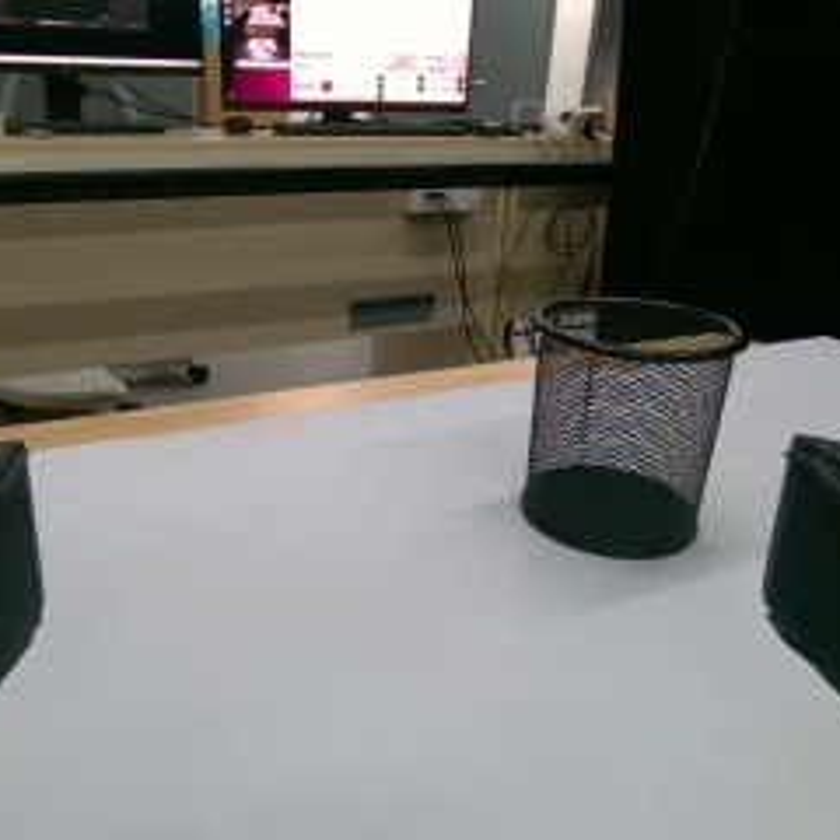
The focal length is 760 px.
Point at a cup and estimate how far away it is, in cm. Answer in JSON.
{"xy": [635, 358], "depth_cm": 30.3}
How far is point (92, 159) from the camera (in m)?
1.313
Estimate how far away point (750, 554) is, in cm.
34.4
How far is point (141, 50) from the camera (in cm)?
166.1
